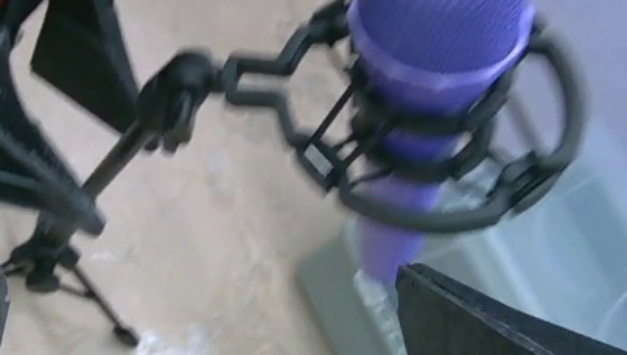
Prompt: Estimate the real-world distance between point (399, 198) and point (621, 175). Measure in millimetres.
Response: 358 mm

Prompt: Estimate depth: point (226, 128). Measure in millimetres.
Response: 621 mm

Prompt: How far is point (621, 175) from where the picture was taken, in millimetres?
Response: 537 mm

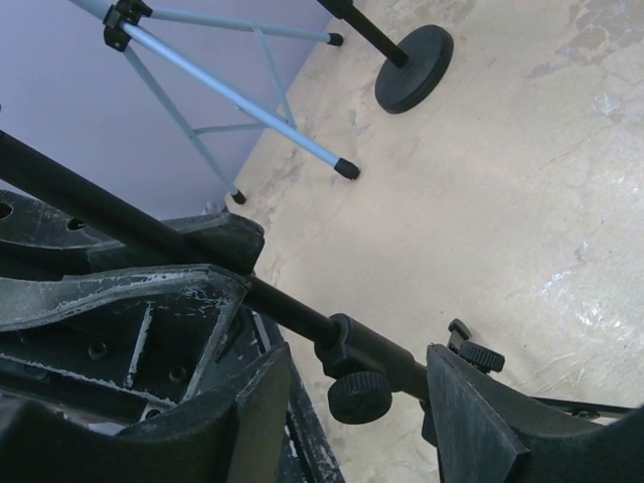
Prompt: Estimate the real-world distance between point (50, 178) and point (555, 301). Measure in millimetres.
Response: 276 mm

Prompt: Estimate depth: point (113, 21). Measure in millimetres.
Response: 511 mm

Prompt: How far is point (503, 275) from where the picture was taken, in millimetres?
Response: 311 mm

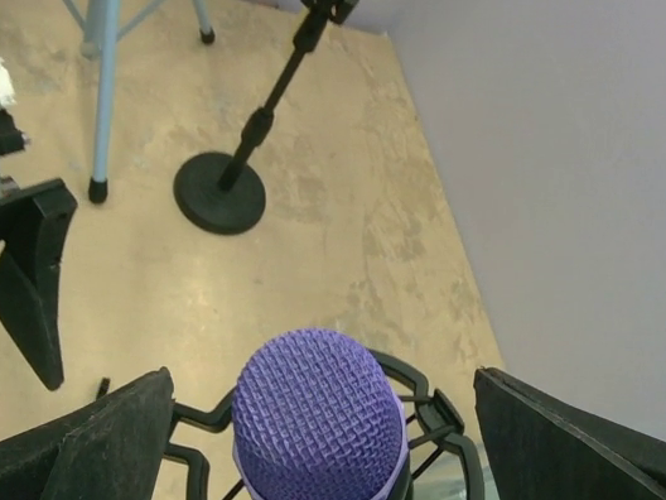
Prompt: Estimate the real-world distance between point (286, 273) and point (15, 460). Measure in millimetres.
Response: 567 mm

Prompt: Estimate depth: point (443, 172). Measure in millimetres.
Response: 856 mm

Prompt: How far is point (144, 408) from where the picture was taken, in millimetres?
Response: 119 mm

